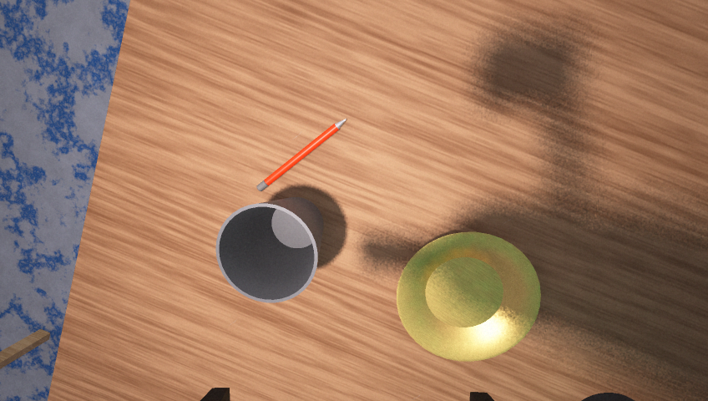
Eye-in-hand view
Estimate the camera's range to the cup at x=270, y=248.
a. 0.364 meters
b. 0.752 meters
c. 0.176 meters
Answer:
a
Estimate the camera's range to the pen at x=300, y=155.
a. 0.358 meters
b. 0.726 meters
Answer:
a
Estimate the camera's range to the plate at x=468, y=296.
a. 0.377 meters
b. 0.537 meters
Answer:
a
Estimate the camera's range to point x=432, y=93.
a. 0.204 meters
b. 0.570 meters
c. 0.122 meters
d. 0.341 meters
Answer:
d
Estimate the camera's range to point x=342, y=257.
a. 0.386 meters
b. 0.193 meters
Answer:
a
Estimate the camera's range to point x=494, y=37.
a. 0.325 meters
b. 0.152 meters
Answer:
a
